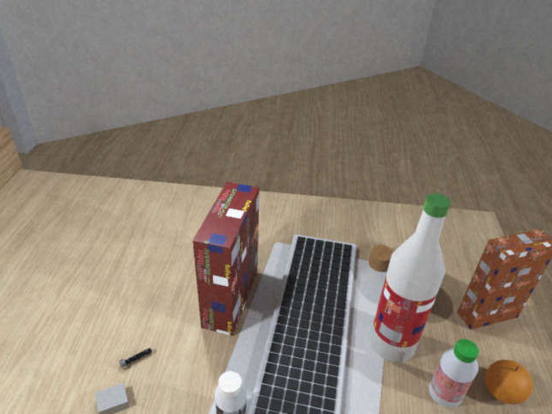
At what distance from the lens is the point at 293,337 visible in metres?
0.765

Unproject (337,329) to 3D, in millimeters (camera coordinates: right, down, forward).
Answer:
(103, 205, 783)

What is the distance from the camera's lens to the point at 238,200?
29.28 inches

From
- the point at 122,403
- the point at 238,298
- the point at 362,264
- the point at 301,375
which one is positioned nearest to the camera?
the point at 122,403

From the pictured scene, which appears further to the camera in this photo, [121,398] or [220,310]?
[220,310]

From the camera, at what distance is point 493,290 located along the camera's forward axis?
0.757 m

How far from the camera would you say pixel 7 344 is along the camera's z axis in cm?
74.9

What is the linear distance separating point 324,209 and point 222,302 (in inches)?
16.20

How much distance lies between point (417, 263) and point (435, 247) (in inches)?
1.28

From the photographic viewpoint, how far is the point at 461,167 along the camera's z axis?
262.5 cm

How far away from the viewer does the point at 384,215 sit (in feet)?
3.469

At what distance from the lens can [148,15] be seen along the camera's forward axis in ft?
8.386

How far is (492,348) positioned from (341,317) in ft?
0.830

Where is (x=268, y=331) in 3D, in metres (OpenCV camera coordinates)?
(-0.013, 0.213, 0.793)

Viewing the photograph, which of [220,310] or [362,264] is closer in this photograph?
[220,310]

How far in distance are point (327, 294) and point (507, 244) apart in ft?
0.998

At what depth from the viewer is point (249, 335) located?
78.4 centimetres
